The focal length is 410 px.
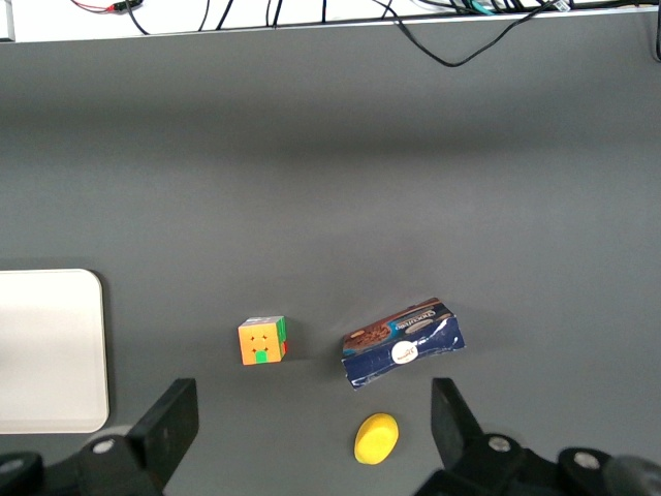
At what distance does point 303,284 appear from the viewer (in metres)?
0.625

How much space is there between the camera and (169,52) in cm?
61.4

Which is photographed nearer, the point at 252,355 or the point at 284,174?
the point at 252,355

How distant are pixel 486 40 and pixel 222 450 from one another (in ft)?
2.426

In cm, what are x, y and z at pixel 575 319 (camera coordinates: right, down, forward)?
(35.8, 11.2, 61.9)

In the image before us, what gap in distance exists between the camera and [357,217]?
0.618 meters

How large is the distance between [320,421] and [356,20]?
0.607m

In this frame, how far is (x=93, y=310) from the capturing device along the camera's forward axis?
0.634m

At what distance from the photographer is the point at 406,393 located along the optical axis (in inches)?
24.87

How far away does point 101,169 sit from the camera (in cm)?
62.6

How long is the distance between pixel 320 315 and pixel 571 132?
460 millimetres

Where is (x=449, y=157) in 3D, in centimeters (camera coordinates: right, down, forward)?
(16.8, -13.0, 61.0)

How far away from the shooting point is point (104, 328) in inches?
25.22

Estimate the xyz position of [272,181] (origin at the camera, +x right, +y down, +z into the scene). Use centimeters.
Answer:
(-9.8, -9.6, 61.8)

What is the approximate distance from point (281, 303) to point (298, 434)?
20.9 cm

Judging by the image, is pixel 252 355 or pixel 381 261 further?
pixel 381 261

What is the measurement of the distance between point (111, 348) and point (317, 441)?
1.159 ft

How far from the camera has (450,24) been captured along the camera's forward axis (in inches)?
23.65

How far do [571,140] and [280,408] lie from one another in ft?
1.957

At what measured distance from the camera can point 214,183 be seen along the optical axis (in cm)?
62.0

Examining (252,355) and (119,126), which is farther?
(119,126)
